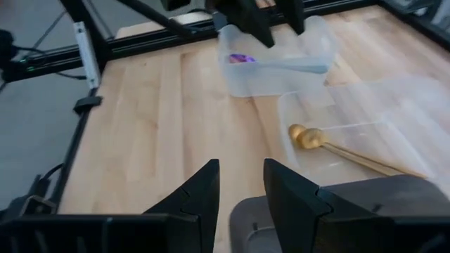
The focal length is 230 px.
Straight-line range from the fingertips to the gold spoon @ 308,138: 26 cm.
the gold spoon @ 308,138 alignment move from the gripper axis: 12 cm to the right and 8 cm down.
